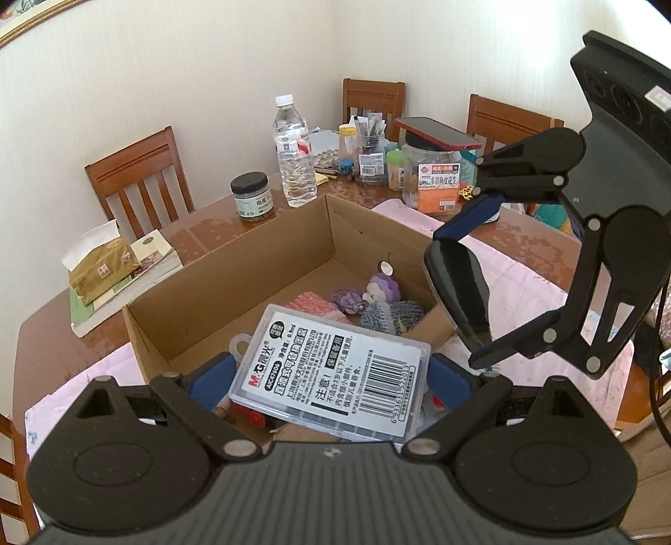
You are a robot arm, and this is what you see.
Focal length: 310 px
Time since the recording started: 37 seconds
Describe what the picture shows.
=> A black gripper holds a clear plastic case with a printed label over an open cardboard box of small items on a dining table, with a water bottle, jars and wooden chairs around it.
Report the depth value at the open cardboard box seen at [234, 268]. Roughly is fine. Say it as you would aloud.
=> thirty-six centimetres
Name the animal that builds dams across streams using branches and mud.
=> The beaver
Camera-to-purple plush doll seen at [382, 294] range? Roughly is fine. Say it as you would aloud.
=> thirty-six centimetres
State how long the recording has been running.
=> 37 seconds
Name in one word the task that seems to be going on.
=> Sorting
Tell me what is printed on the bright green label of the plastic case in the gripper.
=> The label on that case is white rather than green, and it carries black text and a barcode.
The white barcode label seen at [336, 373] to the open cardboard box seen at [234, 268], how far? Roughly is fine. Say it as you would aloud.
=> twenty-six centimetres
